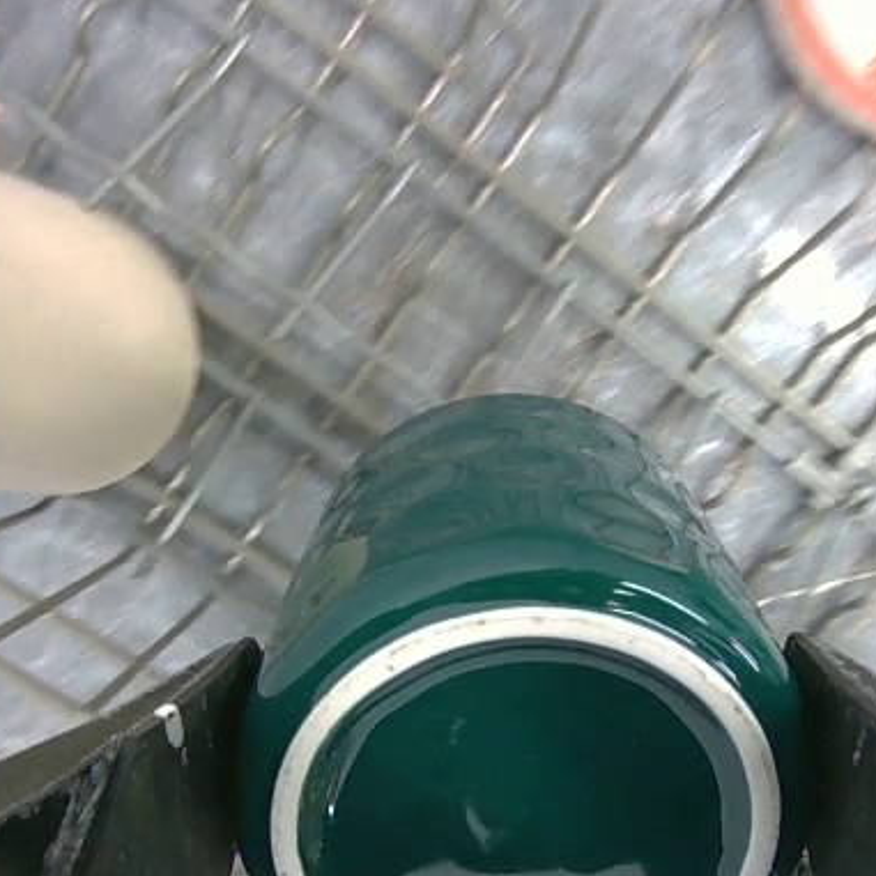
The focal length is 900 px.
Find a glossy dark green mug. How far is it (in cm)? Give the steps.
Pixel: (525, 750)
Endpoints: (247, 715), (801, 715)
Size in pixels = 801 - 247 = 554 px
Real size ~ 7.3 cm
Distance from the camera = focal length * real size / size in pixels = 900 * 7.3 / 554 = 11.9 cm
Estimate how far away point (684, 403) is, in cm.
29.5
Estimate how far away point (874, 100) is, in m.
0.258
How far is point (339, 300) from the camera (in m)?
0.283
